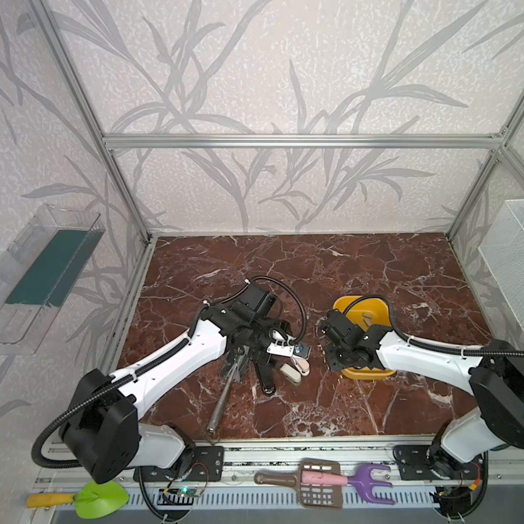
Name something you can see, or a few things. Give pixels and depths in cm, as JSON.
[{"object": "pink handle tool", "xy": [306, 477], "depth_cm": 70.7}, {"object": "small circuit board", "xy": [175, 495], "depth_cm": 74.1}, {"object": "purple plastic fork tool", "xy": [365, 482], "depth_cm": 71.4}]
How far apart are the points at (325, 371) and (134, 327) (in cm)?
59.2
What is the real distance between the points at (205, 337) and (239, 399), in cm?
39.5
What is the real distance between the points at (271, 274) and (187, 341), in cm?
61.6
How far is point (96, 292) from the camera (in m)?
0.974
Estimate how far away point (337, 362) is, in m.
0.796
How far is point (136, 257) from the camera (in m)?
1.221
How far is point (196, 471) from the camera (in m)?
0.740
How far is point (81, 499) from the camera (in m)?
0.695
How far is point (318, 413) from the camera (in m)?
0.830
